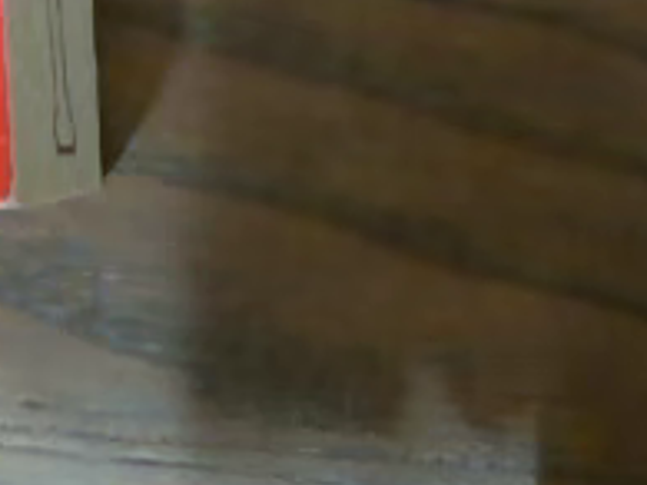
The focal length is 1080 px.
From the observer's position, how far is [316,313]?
0.383 ft

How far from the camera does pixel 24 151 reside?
0.089 m

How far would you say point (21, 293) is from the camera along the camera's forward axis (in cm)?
11.9

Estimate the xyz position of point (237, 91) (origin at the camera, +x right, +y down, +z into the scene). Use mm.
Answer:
(-9, -16, 115)

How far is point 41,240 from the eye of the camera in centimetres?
11.8

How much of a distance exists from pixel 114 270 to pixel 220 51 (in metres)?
0.026

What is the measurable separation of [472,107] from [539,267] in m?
0.018

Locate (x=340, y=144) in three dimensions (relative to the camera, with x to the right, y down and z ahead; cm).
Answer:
(0.2, -1.0, 11.5)

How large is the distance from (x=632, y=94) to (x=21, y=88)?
61 mm

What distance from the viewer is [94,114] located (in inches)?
4.48

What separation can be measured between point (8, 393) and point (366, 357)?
0.128ft

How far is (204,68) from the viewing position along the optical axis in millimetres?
115

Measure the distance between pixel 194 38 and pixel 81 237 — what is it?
24 millimetres

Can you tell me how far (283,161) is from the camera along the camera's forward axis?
0.379 ft

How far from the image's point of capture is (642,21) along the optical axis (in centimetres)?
11.2

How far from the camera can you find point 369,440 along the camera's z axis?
118 millimetres

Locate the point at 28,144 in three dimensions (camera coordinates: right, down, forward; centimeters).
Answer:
(-2.3, -0.8, 9.0)
